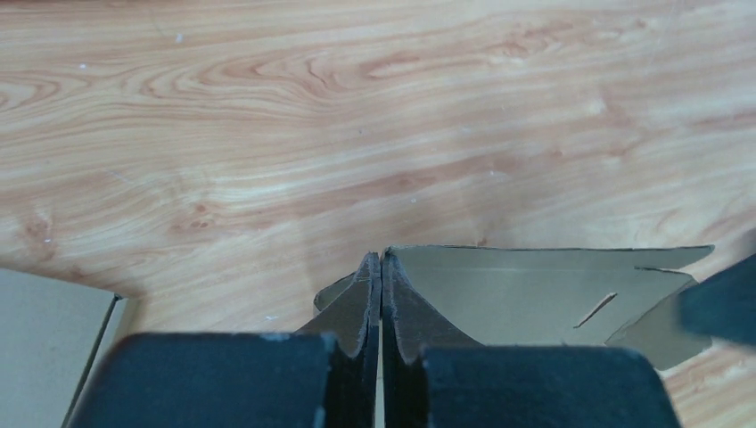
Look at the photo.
To center on the cardboard at pixel [64, 318], the arm must translate left.
From the lens, the cardboard at pixel [64, 318] is about 20.1 centimeters away.
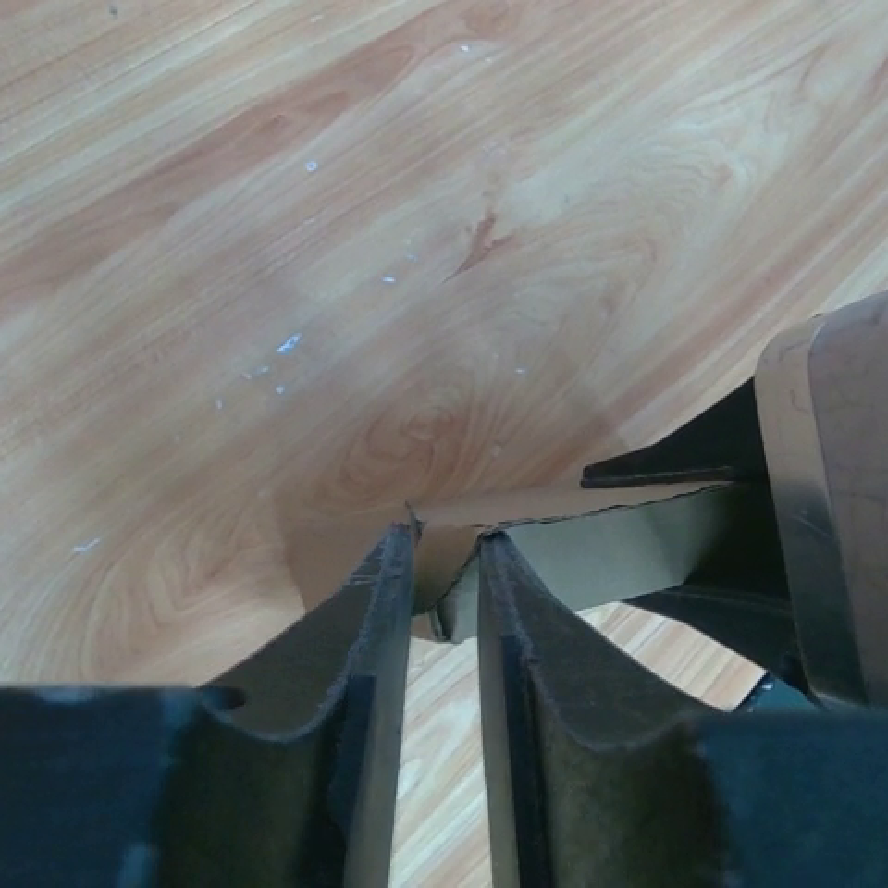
To center on the cardboard at pixel [613, 544], the arm must translate right.
From the lens, the cardboard at pixel [613, 544] is about 17.7 centimeters away.
